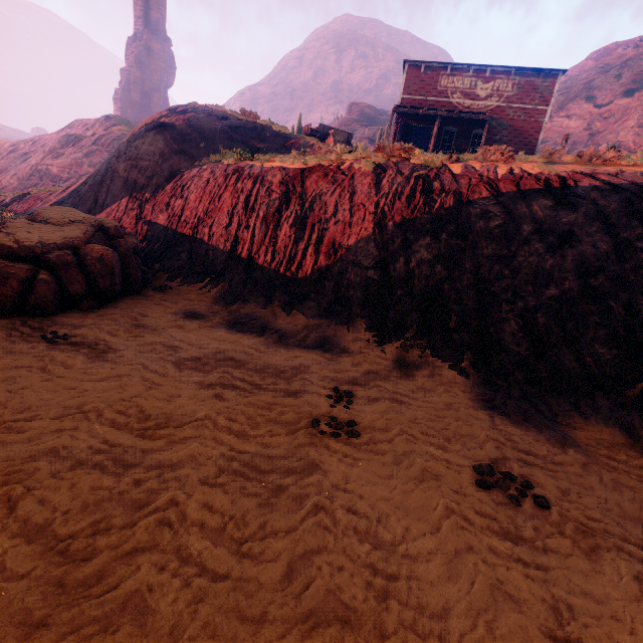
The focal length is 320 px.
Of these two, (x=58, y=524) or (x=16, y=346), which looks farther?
(x=16, y=346)

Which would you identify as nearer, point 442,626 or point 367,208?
point 442,626

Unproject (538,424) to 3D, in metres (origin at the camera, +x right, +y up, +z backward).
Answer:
(3.76, -1.79, -5.58)

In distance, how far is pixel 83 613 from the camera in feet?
7.00

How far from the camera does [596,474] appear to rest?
4492mm

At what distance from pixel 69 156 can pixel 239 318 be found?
47.0 meters

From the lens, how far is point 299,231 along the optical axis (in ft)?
33.5

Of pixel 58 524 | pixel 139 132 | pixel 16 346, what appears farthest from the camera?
pixel 139 132

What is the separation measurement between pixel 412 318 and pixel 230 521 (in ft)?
20.9

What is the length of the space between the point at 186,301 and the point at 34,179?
151 feet

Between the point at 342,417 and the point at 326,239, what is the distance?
20.8ft

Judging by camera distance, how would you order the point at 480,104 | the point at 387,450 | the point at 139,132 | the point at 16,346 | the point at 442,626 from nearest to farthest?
the point at 442,626 → the point at 387,450 → the point at 16,346 → the point at 139,132 → the point at 480,104

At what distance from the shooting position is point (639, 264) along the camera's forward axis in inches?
299

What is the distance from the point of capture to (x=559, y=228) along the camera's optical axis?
325 inches

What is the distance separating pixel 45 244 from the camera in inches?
267

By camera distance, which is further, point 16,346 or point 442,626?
point 16,346

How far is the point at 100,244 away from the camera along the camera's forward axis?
328 inches

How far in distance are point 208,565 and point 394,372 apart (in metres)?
4.86

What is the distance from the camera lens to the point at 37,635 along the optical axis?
1.99 metres

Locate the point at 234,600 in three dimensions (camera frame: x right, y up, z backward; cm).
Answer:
(-63, -204, -235)

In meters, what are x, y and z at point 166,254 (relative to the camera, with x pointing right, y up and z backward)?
(-5.53, 2.38, -11.45)

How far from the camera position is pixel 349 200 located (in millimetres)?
10016

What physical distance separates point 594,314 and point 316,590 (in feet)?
26.3
